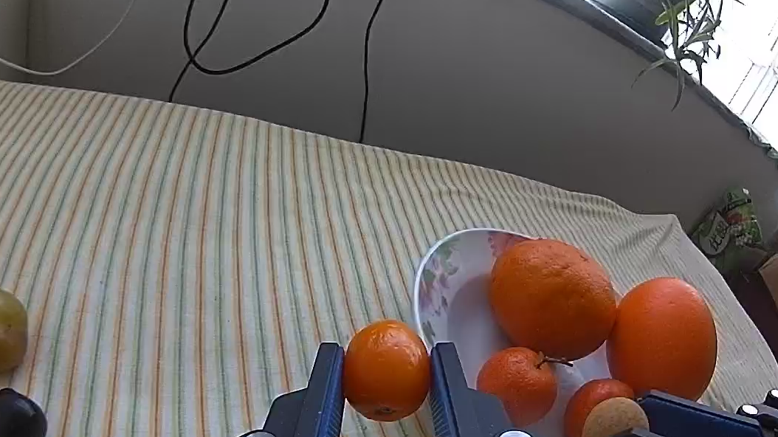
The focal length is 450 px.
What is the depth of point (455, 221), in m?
0.33
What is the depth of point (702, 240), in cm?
80.4
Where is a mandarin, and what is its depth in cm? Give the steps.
Pixel: (385, 369)
Opposite edges: (387, 319), (387, 421)
Size in pixels = 421 − 319 = 102 px
Real size ≈ 2.7 cm
Distance = focal length × real size ÷ size in pixels = 450 × 2.7 ÷ 102 = 11.9 cm
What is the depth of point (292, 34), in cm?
40.7
